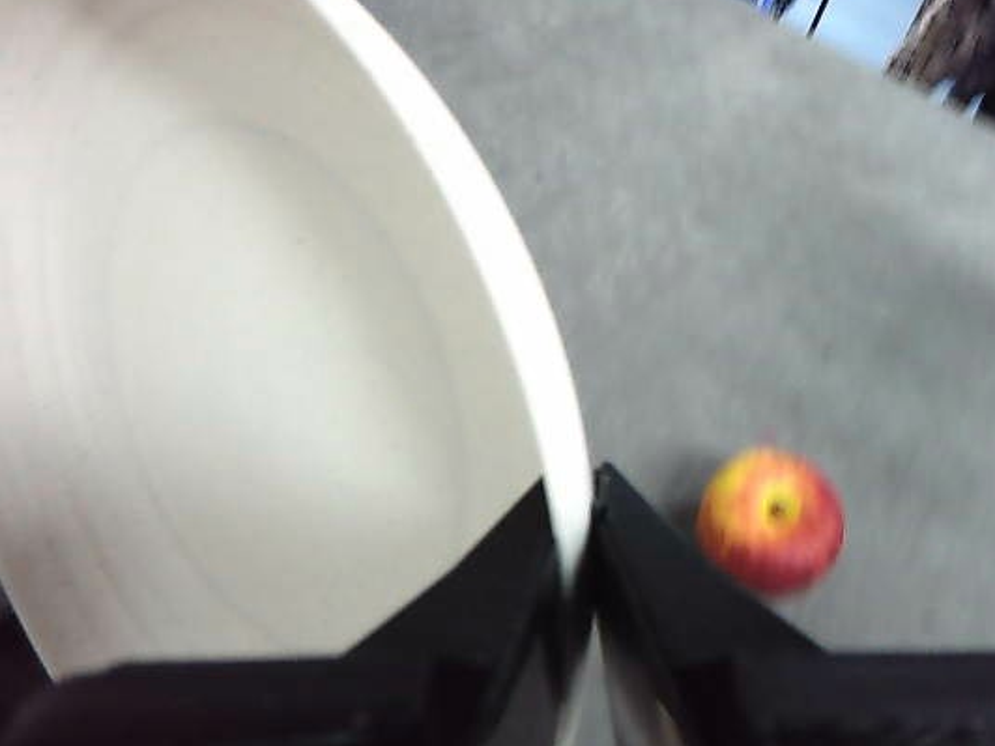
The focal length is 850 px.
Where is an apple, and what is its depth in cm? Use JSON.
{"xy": [767, 524], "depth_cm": 41.8}
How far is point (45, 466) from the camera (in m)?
0.21
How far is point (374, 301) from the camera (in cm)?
16.5
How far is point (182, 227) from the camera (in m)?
0.18
